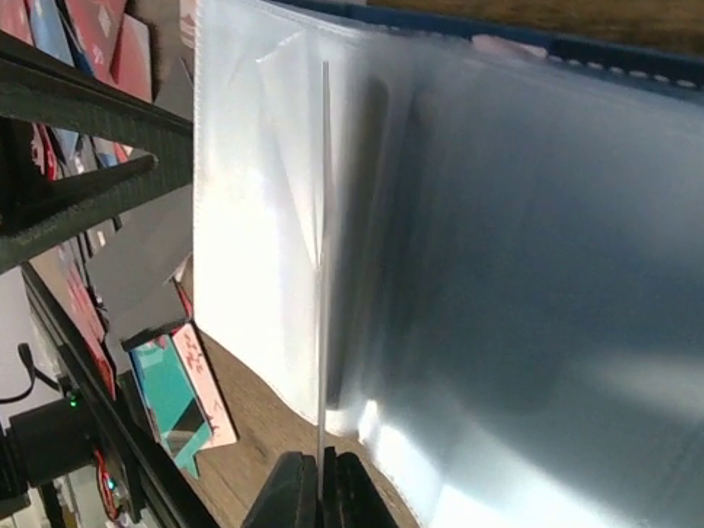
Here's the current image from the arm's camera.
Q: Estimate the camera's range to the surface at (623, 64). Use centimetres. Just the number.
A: 8.1
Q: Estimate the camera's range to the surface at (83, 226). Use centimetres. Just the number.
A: 16.9
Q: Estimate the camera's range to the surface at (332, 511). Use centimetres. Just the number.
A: 7.5
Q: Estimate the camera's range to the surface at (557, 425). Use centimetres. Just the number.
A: 9.2
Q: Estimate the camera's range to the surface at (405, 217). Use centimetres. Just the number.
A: 10.6
